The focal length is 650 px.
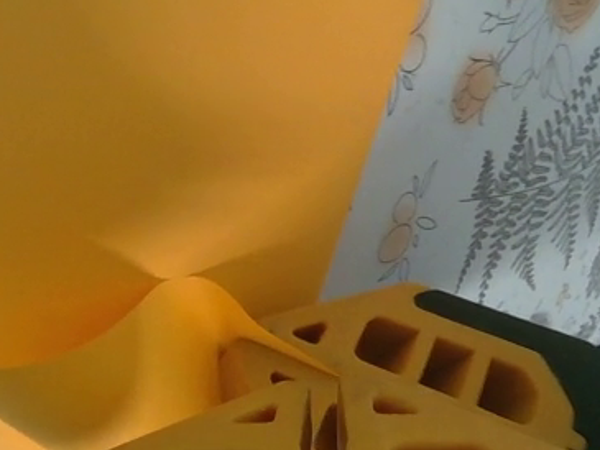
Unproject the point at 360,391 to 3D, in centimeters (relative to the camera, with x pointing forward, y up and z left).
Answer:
(8.6, -2.2, -0.8)

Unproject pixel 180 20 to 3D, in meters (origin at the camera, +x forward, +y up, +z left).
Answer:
(0.095, 0.031, 0.018)

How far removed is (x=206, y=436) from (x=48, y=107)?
1.88 inches

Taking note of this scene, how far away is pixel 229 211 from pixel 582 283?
0.784ft

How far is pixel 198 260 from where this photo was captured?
0.393 feet

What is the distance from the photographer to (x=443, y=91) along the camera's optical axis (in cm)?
15.4

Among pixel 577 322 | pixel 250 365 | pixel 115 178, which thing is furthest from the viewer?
pixel 577 322

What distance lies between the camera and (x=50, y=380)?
0.107 m

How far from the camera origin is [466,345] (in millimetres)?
124

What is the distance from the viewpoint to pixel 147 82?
0.316 ft

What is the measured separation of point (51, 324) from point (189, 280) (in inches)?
1.01

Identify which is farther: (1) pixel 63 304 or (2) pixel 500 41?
(2) pixel 500 41

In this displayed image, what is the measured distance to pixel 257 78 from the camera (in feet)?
0.362

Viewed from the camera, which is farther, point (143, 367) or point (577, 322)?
point (577, 322)

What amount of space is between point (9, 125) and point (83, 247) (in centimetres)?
2.4

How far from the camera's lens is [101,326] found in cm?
11.2

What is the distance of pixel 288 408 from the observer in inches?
3.24

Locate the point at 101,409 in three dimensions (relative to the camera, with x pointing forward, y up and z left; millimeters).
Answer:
(112, -31, 33)

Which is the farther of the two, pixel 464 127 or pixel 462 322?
pixel 464 127

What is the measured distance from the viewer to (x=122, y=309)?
11.3cm

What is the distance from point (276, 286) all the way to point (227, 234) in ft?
0.073

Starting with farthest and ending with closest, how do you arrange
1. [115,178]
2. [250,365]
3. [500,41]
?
[500,41] > [250,365] > [115,178]

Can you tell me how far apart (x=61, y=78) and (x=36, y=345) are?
44 mm
